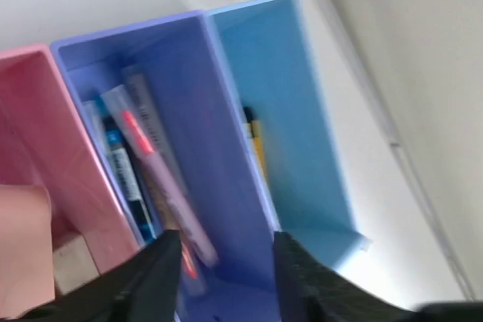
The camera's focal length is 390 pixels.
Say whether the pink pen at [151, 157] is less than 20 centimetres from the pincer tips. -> Yep.
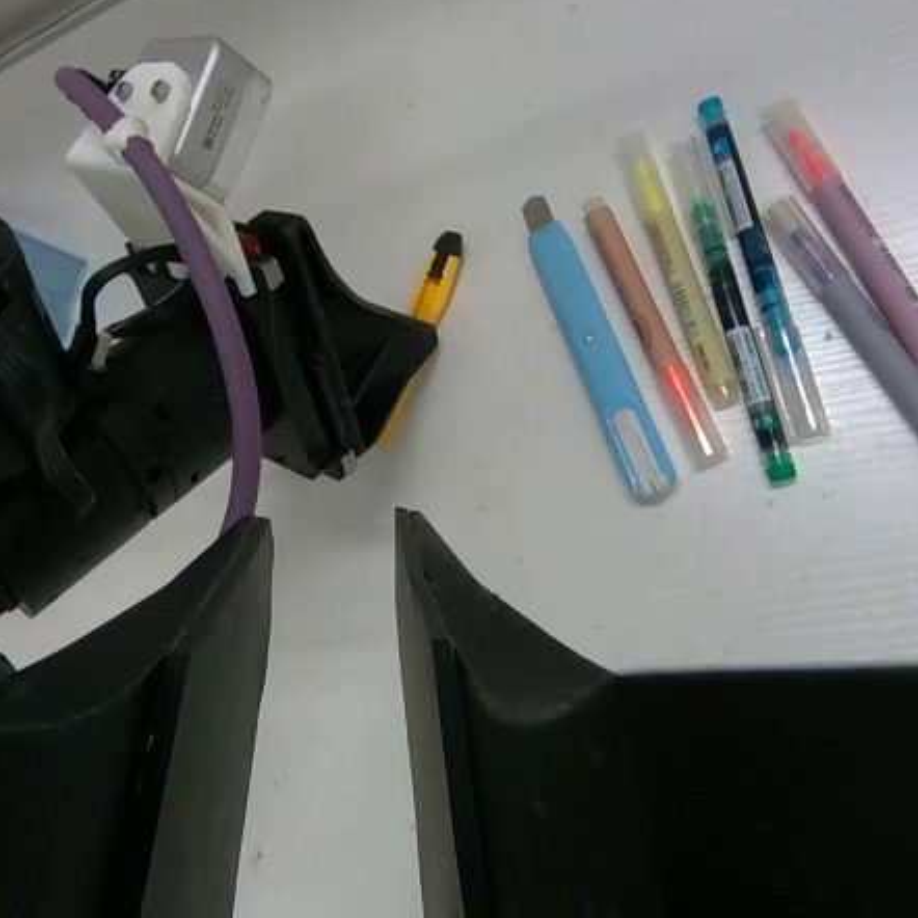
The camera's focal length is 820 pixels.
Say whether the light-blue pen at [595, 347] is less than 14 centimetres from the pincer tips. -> Nope.
